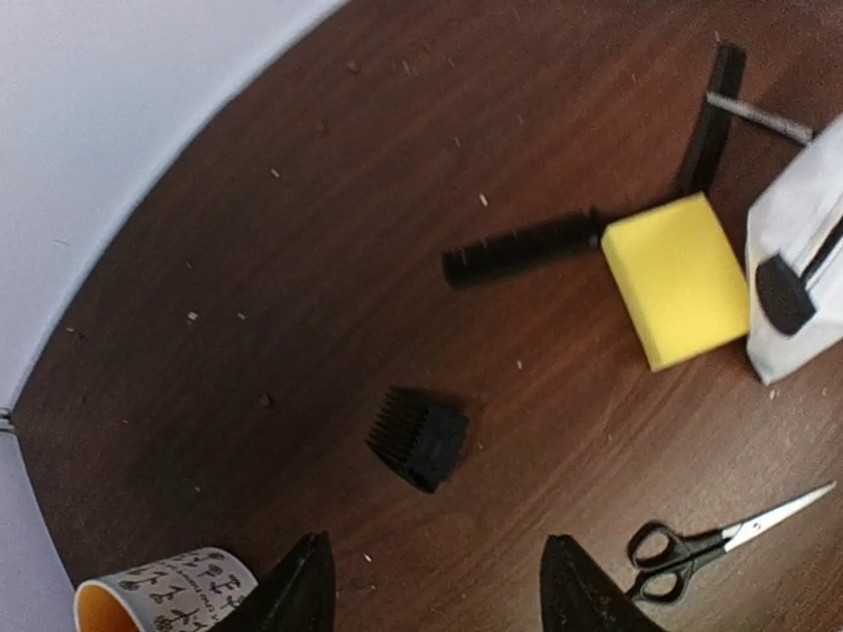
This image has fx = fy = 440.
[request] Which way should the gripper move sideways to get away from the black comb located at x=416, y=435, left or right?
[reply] right
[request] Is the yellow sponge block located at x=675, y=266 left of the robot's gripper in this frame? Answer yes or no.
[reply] No.
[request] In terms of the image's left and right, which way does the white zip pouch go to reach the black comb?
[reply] left
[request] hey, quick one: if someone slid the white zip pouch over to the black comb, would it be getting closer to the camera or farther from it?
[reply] farther
